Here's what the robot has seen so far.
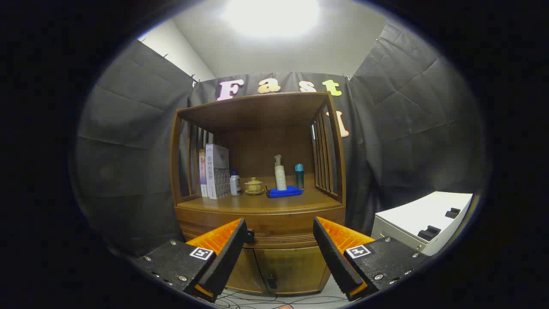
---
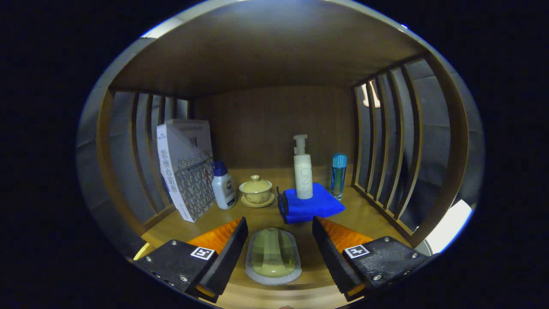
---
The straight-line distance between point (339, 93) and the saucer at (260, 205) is 41.5 cm.
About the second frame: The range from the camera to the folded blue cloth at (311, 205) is 29.5 cm.
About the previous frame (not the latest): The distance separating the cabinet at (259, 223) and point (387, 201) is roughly 96.5 cm.
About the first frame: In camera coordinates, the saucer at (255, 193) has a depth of 57.2 cm.
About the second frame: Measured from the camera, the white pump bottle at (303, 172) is 32.8 cm away.
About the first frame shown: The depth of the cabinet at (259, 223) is 33.6 cm.
